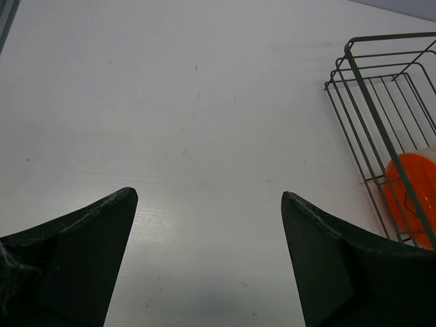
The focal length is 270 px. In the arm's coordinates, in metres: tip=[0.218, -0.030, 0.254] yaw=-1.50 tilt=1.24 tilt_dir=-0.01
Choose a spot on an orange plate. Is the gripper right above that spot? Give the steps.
Orange plate: pixel (425, 178)
Going straight down, the gripper lands at: (174, 235)
Gap right in the image ≈ 0.325 m
Gap up in the image ≈ 0.074 m
Image right, in the arm's axes = (cos(yaw), sin(yaw)) = (cos(-1.50), sin(-1.50)) = (0.071, -0.997)
Image up, in the arm's axes = (-sin(yaw), cos(yaw)) = (0.997, 0.071)
Move = gap right * image right + gap up * image up = 0.325 * (0.071, -0.997) + 0.074 * (0.997, 0.071) = (0.097, -0.319) m
Goal = tip + move = (0.218, -0.030) + (0.097, -0.319) = (0.315, -0.349) m
Length of the move = sqrt(0.097^2 + (-0.319)^2) = 0.333 m
Lined up (within 0.02 m)? 0.333 >= 0.02, so no
